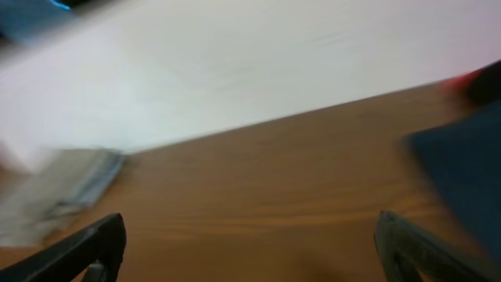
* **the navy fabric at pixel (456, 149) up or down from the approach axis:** Down
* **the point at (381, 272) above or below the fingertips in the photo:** Below
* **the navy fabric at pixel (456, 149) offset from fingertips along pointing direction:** 23.3cm
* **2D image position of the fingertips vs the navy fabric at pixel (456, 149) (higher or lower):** Lower
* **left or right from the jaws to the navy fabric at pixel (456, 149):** Right
